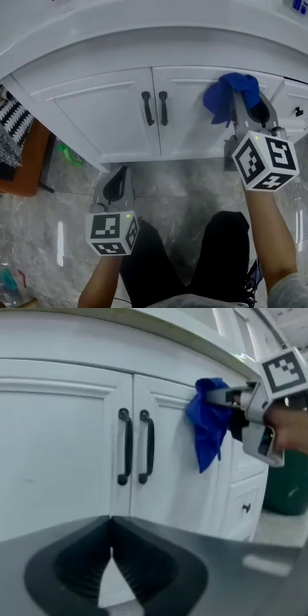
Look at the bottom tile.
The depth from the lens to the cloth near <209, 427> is 298 mm.
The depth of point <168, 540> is 75 mm.
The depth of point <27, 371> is 130 mm.
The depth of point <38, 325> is 120 mm.
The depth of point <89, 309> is 146 mm.
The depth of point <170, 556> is 66 mm.
